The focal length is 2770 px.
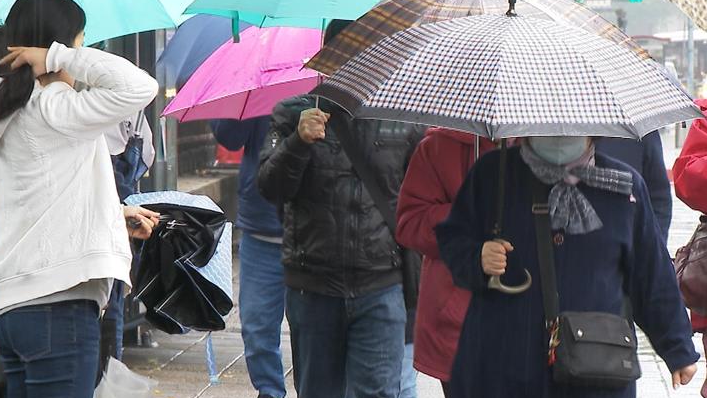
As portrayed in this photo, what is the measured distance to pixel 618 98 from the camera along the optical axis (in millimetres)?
7291

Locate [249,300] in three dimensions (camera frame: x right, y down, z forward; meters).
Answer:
(-0.53, 0.52, 14.14)

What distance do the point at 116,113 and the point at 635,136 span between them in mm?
1669

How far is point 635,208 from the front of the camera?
782cm

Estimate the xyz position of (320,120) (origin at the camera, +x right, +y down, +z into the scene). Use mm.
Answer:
(-114, -271, 9571)

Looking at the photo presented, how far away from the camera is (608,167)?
7891 millimetres

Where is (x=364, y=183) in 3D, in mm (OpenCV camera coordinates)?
(39, -55, 9785)

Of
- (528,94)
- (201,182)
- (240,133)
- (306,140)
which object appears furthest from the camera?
(201,182)

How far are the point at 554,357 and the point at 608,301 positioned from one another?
34cm

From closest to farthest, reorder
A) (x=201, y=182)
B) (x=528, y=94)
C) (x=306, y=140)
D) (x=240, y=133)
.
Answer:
(x=528, y=94)
(x=306, y=140)
(x=240, y=133)
(x=201, y=182)

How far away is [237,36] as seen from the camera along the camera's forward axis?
12.3 metres

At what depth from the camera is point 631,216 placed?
7.78 m

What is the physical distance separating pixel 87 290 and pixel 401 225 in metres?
1.07

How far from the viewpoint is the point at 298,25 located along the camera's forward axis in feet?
37.8

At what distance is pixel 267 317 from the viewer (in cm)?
1408

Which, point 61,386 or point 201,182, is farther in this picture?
point 201,182

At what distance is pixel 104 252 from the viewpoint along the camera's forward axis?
26.3 ft

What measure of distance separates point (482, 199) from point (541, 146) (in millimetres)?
286

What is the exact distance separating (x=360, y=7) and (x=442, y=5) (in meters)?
2.32

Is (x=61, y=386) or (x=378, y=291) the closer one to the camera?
(x=61, y=386)

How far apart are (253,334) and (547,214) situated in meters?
6.58

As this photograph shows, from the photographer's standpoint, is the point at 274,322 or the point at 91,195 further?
the point at 274,322

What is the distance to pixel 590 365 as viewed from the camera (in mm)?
7362
